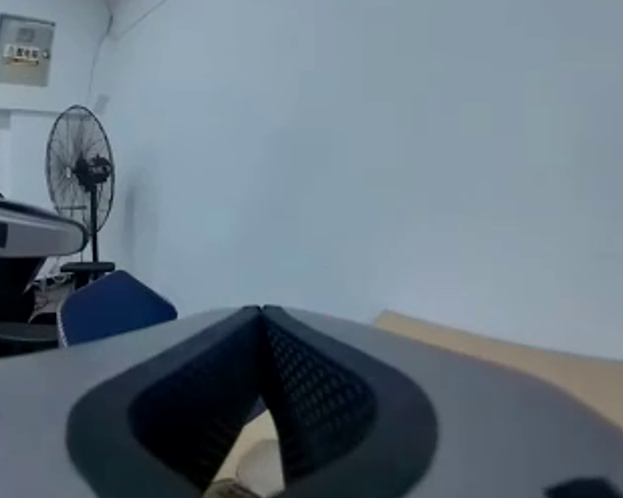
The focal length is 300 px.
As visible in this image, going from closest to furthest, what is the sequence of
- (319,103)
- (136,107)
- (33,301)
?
1. (319,103)
2. (33,301)
3. (136,107)

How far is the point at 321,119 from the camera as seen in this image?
0.879 metres

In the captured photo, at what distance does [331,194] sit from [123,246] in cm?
171.1

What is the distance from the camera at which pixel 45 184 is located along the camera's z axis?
69.63 inches

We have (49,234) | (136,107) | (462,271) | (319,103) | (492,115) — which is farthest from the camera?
(136,107)

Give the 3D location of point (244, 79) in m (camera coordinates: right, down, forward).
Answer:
(-0.246, -0.634, 1.007)

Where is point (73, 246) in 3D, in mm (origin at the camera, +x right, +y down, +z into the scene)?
(-184, 9, 201)

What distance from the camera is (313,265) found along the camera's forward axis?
1.024 meters

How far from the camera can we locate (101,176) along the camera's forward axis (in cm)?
145.0

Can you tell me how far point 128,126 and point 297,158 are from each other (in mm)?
1409

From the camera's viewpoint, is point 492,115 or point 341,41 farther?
point 341,41

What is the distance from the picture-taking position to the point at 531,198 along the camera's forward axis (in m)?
0.627

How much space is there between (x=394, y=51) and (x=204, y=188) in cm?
95.3

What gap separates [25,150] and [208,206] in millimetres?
1723

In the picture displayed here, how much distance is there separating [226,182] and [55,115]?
1791mm

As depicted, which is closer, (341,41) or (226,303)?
(341,41)

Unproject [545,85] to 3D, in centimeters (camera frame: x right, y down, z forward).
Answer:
(53.7, -31.7, 53.6)

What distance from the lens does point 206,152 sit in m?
1.217

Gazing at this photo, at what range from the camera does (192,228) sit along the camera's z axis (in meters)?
1.384

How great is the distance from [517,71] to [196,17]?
1.353 m

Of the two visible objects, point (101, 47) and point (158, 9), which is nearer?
point (158, 9)

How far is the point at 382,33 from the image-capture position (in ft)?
2.297

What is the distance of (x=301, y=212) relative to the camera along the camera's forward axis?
100.6cm
